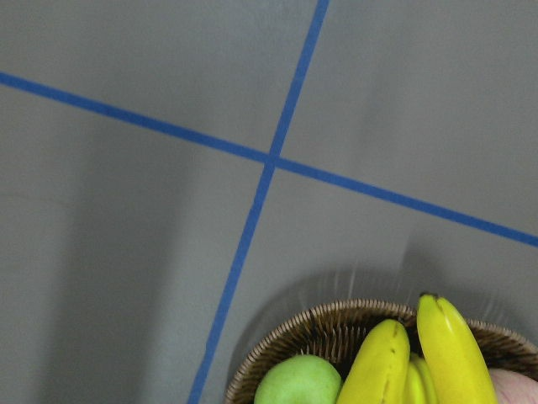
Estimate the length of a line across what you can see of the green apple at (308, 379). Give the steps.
Physical size ≈ 6.4 cm
Edge pixels: (262, 379), (340, 379)
Size in the image = 340 − 262 = 78 px
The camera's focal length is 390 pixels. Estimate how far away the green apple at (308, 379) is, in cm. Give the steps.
Distance from the camera = focal length × physical size ÷ size in the image = 390 × 6.4 ÷ 78 = 32.0 cm
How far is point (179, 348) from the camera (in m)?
0.350
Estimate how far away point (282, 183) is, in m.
0.352
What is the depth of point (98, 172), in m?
0.336
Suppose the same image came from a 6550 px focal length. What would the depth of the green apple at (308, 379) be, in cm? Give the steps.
Distance from the camera = focal length × physical size ÷ size in the image = 6550 × 6.4 ÷ 78 = 537.4 cm
